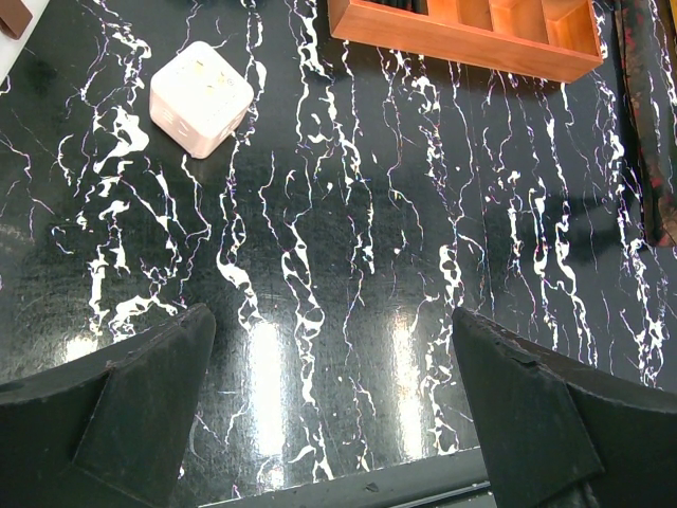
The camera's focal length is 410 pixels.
Euclidean distance, fingertips → the small cube at pixel 201,97? A rough figure will do. Answer: approx. 218 millimeters
